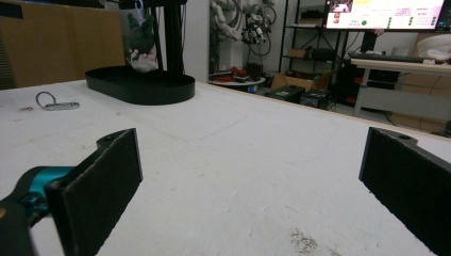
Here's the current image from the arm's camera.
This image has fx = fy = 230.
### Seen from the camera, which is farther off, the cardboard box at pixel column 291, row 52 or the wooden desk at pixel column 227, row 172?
cardboard box

